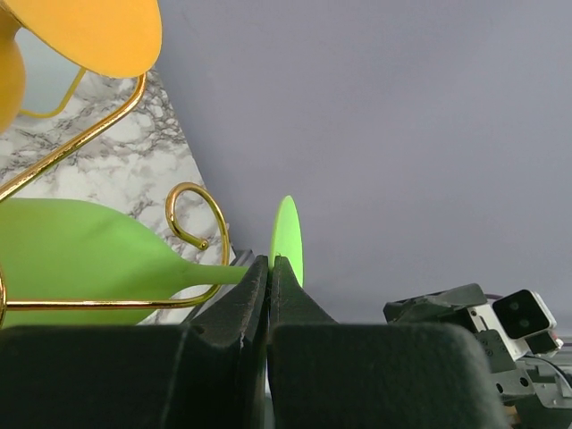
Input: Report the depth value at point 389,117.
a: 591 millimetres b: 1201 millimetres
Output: a
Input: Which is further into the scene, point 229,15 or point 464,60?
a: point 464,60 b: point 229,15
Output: b
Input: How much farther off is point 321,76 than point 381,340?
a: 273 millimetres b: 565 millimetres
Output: b
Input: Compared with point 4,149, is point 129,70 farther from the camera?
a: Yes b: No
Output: b
